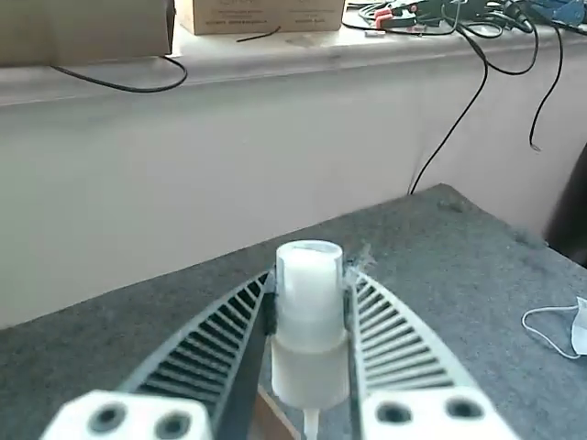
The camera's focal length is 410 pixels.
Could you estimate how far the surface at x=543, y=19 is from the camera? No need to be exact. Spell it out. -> sixty-six centimetres
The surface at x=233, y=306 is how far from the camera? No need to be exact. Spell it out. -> twelve centimetres
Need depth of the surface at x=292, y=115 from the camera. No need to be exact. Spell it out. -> fifty centimetres
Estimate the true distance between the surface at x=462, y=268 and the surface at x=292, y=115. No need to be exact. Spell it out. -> thirty-one centimetres
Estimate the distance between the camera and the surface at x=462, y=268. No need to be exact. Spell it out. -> fifty-six centimetres
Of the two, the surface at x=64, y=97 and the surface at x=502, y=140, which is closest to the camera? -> the surface at x=64, y=97
